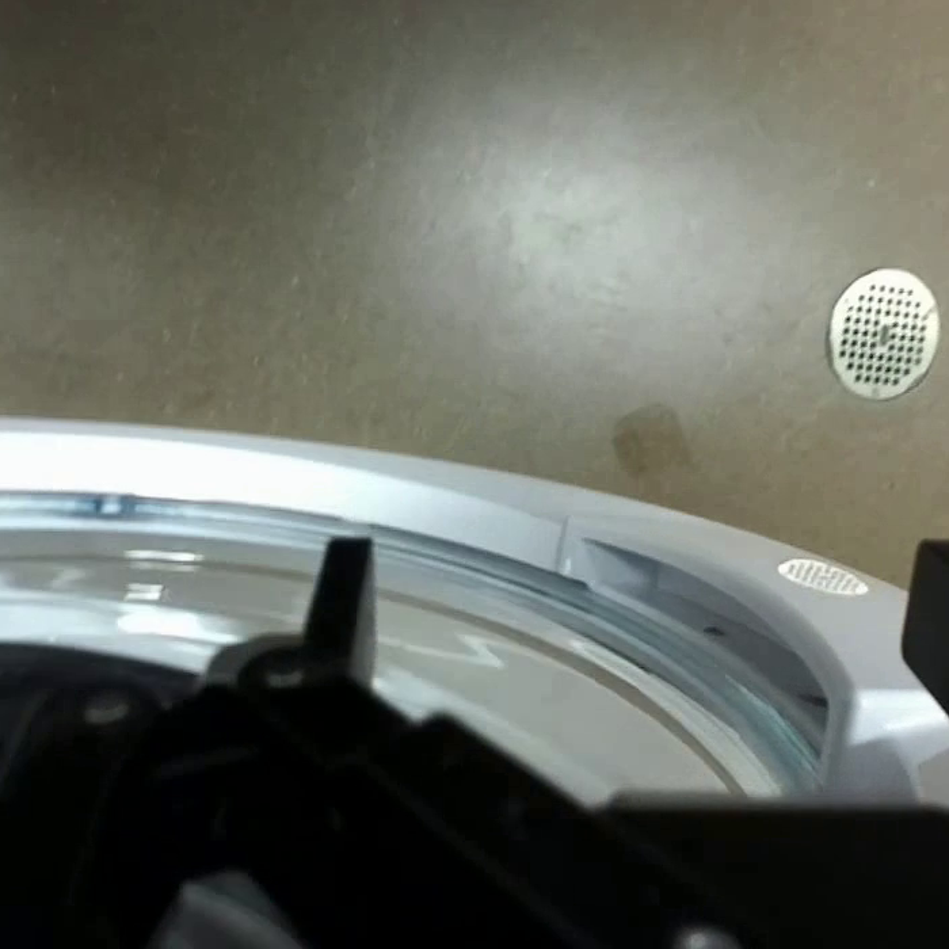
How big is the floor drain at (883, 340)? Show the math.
Physical span ≈ 13.4 cm
Endpoints: (883, 269), (883, 399)
Apparent span = 399 − 269 = 130 px
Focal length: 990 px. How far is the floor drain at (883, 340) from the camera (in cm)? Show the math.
Depth = focal length × physical span / apparent span = 990 × 13.4 / 130 = 102.0 cm
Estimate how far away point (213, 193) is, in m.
0.843
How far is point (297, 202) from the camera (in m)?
0.860
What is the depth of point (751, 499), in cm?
101.9
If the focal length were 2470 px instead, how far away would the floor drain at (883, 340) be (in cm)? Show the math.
Depth = focal length × physical span / apparent span = 2470 × 13.4 / 130 = 254.6 cm
